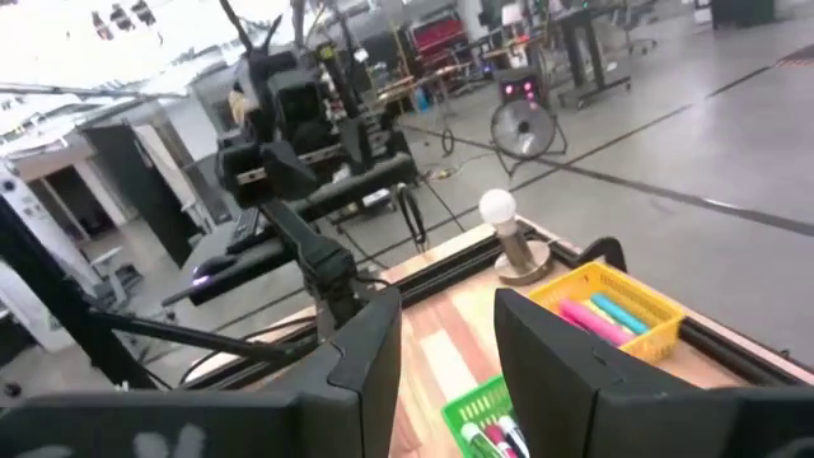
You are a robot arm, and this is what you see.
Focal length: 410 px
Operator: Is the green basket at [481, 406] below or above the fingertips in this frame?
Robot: Below.
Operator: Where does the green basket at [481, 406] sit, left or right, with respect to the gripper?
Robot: Right.
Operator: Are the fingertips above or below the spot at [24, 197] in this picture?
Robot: Below.
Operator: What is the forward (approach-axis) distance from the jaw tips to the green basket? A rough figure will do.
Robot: Approx. 25 cm.
